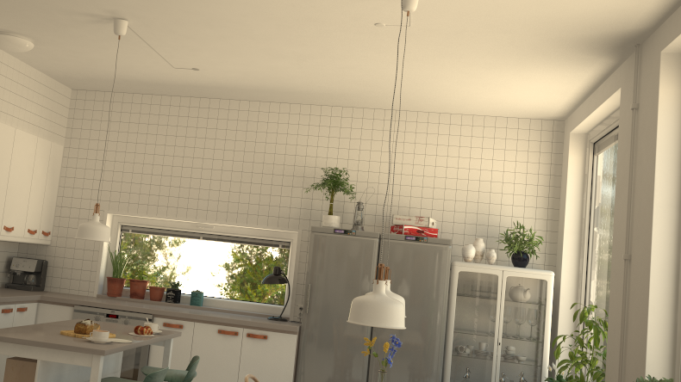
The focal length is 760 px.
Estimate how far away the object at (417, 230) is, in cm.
642.6
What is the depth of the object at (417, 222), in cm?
643.9
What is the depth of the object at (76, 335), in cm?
464.4
